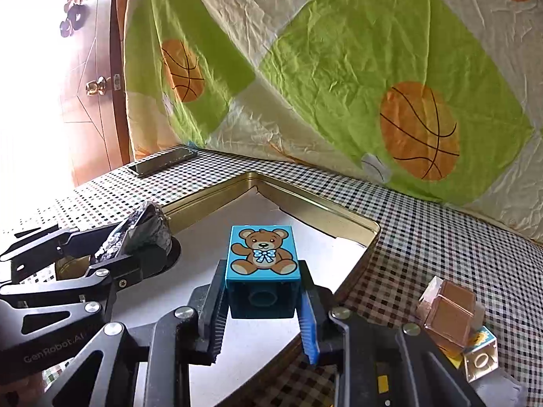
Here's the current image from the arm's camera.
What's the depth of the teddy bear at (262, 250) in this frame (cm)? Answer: approximately 10.7 centimetres
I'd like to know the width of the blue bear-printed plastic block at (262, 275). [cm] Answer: approximately 3.1 centimetres
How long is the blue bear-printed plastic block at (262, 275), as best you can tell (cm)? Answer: approximately 4.6 centimetres
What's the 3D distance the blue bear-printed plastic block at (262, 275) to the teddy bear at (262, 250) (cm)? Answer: approximately 1.5 centimetres
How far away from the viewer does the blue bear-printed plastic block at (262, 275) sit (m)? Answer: approximately 0.095 metres
